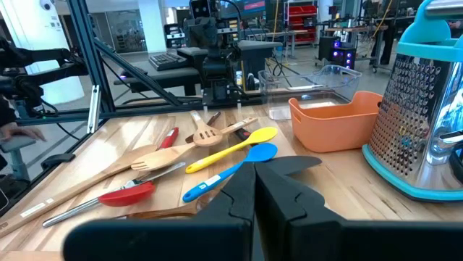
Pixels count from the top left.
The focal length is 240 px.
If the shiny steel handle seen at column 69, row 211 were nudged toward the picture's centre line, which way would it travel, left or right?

right

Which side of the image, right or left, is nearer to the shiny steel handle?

left

